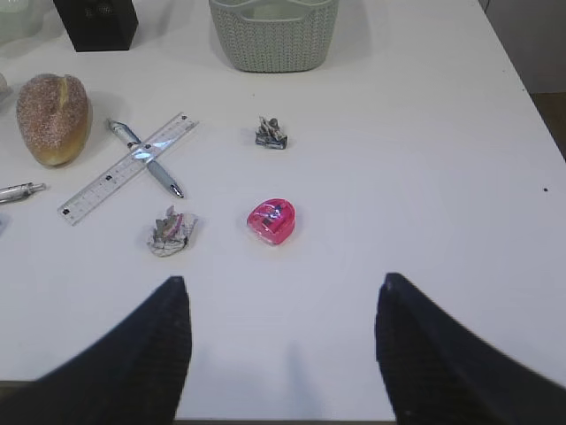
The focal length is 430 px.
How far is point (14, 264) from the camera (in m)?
0.381
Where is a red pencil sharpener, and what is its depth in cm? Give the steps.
Pixel: (271, 220)
Edge pixels: (259, 235), (290, 203)
Size in pixels = √((290 − 259)² + (235 − 203)²) = 45 px
True size ≈ 4.1 cm
Distance from the camera = focal length × true size / size in pixels = 430 × 4.1 / 45 = 39.2 cm
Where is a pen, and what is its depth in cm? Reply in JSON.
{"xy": [125, 133], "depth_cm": 46.7}
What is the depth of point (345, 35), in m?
0.585
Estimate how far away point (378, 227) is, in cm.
39.3
